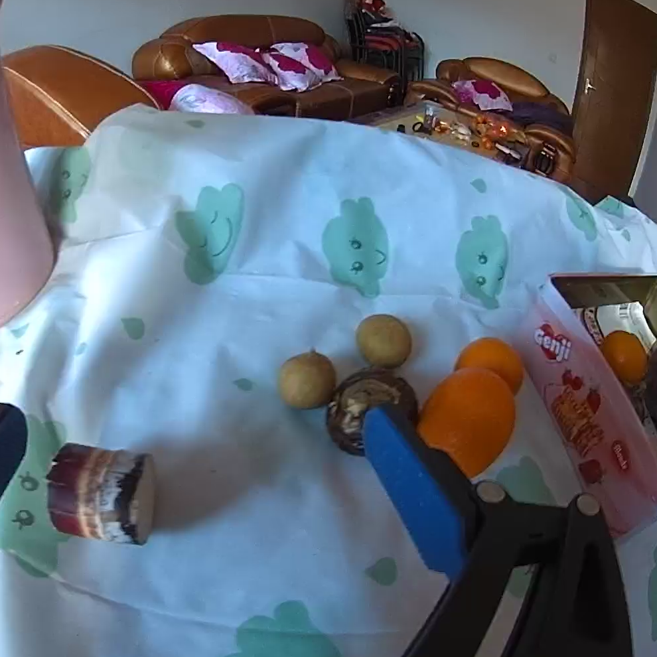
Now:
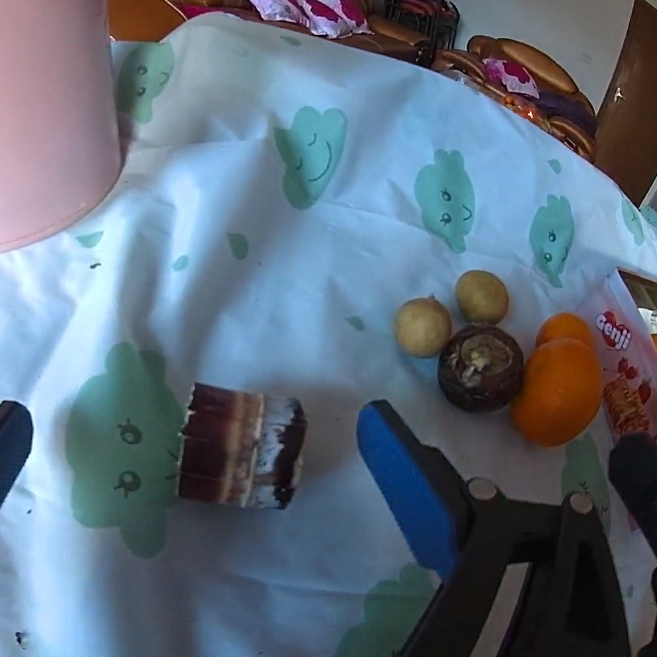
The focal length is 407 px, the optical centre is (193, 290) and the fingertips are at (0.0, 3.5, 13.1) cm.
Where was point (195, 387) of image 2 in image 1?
[65, 445]
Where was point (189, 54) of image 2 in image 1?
[101, 154]
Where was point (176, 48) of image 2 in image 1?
[91, 151]
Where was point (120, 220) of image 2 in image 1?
[42, 314]
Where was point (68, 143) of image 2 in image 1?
out of view
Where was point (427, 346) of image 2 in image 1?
[304, 398]
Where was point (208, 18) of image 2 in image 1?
[119, 116]
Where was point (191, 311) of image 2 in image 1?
[88, 388]
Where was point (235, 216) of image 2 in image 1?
[132, 301]
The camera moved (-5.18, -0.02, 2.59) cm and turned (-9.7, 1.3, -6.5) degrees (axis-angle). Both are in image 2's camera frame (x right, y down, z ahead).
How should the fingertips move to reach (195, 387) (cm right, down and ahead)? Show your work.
Match in image 1: (65, 445)
Lens distortion: too large to triangulate
Estimated depth ~ 10.6 cm
Right of the camera = (x - centre x) * depth / focal length = (195 - 193) * 10.6 / 407 = 0.1 cm
Down from the camera = (y - centre y) * depth / focal length = (387 - 290) * 10.6 / 407 = 2.5 cm
From the fingertips = (right, down, depth) - fingertips = (0.1, 2.5, 10.6) - (0.0, 3.5, 13.1) = (0.1, -1.0, -2.5) cm
Between the fingers? maybe
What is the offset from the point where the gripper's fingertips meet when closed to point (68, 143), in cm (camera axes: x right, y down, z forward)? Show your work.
Match in image 1: out of view, so can't triangulate
Estimated depth ~ 16.8 cm
Right of the camera ~ -5.6 cm
Down from the camera ~ -6.6 cm
From the fingertips = (right, down, depth) - fingertips = (-5.6, -6.6, 16.8) - (0.0, 3.5, 13.1) = (-5.6, -10.1, 3.7) cm
Between the fingers? no
